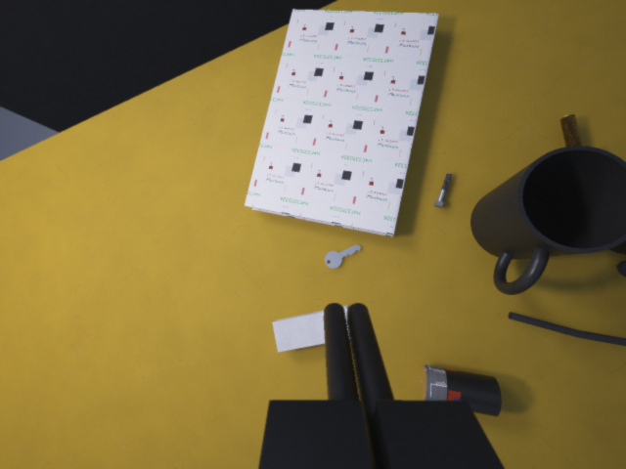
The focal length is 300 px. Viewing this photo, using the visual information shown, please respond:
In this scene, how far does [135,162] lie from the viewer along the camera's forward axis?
40.1cm

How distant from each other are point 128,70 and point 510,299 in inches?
31.73

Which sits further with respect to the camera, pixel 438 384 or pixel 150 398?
pixel 150 398

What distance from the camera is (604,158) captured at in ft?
0.655

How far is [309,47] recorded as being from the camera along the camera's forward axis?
0.344 meters

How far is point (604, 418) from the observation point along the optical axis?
26.3cm

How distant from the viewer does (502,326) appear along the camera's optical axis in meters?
0.288

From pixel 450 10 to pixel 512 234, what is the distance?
0.916 feet

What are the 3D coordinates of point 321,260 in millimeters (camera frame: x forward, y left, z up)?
(332, -9, -29)

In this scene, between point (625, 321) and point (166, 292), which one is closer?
point (625, 321)

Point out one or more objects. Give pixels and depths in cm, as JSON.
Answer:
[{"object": "mug", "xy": [558, 207], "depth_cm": 27.2}, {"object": "battery", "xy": [462, 389], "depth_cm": 26.0}, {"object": "bolt", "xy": [443, 191], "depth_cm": 30.7}, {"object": "key", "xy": [338, 257], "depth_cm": 32.5}, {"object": "block", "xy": [300, 330], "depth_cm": 30.8}, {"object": "book", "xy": [343, 117], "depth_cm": 32.4}]

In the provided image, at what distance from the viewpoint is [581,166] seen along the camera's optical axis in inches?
8.61

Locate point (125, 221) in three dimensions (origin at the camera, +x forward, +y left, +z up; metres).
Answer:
(0.392, 0.248, 0.018)

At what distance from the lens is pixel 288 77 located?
0.344m

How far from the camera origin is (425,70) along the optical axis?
0.312 meters

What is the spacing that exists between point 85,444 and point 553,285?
557 millimetres

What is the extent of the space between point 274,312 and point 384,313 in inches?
4.81

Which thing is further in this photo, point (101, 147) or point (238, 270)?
point (101, 147)
